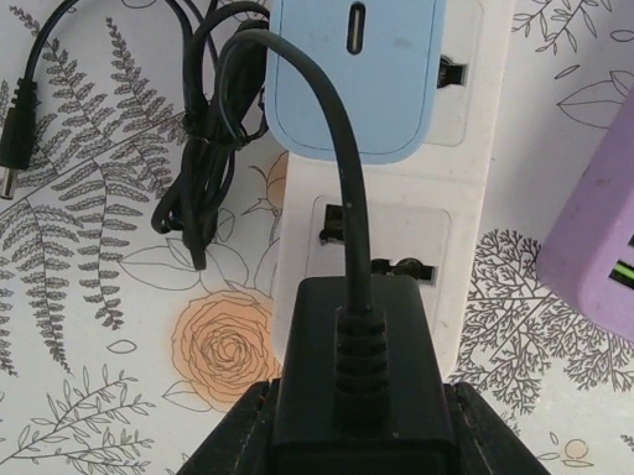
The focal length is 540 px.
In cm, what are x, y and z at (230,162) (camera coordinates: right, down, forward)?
(-2.5, -2.2, 16.1)

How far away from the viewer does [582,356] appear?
16.6 cm

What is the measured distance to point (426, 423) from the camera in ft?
0.24

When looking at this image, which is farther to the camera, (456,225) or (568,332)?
(568,332)

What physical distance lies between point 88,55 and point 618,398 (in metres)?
0.20

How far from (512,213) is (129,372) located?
13.1 cm

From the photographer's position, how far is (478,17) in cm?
12.0

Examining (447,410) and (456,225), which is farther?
(456,225)

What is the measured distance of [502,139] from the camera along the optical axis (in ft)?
0.51

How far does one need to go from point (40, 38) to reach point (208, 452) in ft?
0.46

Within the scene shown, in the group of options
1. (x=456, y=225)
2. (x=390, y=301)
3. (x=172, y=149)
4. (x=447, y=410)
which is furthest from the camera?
(x=172, y=149)

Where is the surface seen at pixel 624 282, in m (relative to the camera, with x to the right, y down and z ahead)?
(0.079, 0.012, 0.132)

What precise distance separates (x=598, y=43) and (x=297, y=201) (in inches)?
3.89

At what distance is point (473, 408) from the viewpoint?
7.5 centimetres

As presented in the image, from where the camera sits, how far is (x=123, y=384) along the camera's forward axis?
0.18 meters

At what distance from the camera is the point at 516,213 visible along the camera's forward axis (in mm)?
158

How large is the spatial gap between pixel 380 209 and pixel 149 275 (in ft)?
0.27

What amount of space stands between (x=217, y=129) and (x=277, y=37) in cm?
5.0

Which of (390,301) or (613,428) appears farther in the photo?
(613,428)

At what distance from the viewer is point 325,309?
0.10m

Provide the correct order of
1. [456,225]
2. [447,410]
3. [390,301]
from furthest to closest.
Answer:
[456,225], [390,301], [447,410]

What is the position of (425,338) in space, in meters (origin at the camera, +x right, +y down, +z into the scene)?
(0.019, 0.017, 0.091)

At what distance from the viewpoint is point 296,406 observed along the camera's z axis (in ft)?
0.25
